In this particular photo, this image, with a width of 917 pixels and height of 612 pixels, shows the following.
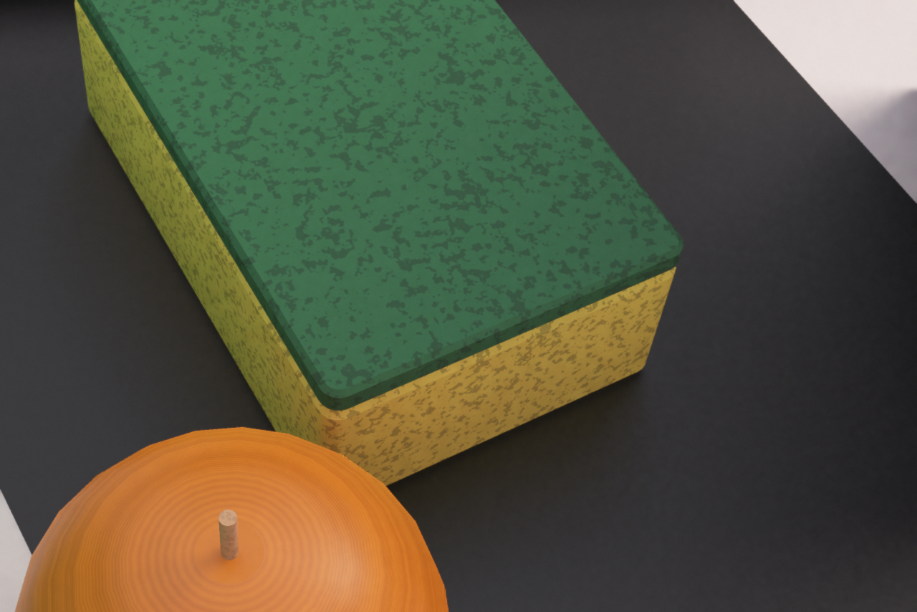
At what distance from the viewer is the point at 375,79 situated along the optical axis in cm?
32.0

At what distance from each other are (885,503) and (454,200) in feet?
0.337

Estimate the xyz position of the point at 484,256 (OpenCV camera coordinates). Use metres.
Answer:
(0.005, -0.009, 0.297)

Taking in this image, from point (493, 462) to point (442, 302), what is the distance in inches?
1.72

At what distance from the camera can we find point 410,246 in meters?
0.297

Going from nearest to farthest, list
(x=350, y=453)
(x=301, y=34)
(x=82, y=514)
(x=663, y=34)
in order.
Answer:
(x=82, y=514) < (x=350, y=453) < (x=301, y=34) < (x=663, y=34)

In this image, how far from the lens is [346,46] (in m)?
0.324

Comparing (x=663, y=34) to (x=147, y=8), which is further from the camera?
(x=663, y=34)

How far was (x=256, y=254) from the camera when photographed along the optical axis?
0.293 m

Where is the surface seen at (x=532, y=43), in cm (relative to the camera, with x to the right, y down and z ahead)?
(1.7, -6.1, 38.6)

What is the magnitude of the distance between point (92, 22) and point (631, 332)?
12.1 cm

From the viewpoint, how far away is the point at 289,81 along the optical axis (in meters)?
0.318

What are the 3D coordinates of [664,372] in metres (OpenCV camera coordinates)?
(0.041, 0.013, 0.336)

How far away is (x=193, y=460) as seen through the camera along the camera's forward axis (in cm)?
24.8

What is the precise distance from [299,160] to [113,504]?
0.086 m

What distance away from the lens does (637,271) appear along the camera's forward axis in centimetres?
30.0

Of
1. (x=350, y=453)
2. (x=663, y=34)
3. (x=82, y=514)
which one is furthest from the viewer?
(x=663, y=34)

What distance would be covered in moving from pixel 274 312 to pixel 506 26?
8.2cm

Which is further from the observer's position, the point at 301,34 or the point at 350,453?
the point at 301,34

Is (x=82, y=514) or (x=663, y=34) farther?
(x=663, y=34)

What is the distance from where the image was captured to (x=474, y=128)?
0.315m

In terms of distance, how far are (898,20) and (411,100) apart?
14.6 centimetres

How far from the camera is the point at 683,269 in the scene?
1.154ft
